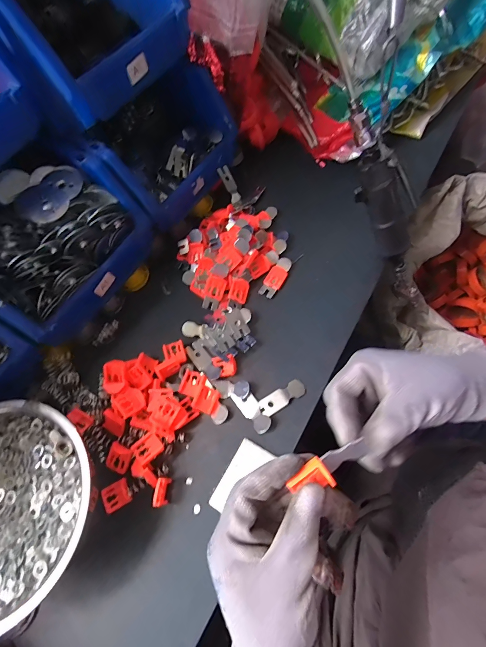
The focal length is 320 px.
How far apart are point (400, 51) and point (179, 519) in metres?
0.765

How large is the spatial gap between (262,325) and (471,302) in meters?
0.622

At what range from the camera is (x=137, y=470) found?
334mm

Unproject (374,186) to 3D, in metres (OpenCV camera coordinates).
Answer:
(0.156, -0.163, 0.384)

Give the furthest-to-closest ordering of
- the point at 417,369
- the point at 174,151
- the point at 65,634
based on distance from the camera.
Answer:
the point at 174,151
the point at 65,634
the point at 417,369

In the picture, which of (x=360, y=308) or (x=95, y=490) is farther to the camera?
(x=360, y=308)

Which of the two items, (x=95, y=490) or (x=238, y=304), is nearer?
(x=95, y=490)

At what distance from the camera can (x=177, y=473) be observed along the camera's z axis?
0.362 meters

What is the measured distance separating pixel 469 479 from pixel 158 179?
524mm

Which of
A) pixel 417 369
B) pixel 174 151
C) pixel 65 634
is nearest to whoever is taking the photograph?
pixel 417 369

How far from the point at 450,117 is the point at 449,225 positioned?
0.652 ft

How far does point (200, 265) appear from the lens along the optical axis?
46.5 centimetres

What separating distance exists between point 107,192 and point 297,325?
0.968ft

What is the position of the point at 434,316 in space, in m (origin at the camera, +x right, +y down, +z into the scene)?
(0.362, -0.013, 0.611)

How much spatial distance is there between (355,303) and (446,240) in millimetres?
273

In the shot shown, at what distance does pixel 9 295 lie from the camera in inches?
14.28

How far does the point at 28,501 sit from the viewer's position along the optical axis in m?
0.317

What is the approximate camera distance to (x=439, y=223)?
58.9cm

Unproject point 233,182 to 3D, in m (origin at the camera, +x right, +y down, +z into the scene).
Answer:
(-0.016, -0.229, 0.523)

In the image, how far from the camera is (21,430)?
0.342 metres

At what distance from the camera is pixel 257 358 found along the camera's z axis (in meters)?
0.410

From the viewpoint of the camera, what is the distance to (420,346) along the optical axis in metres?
0.602
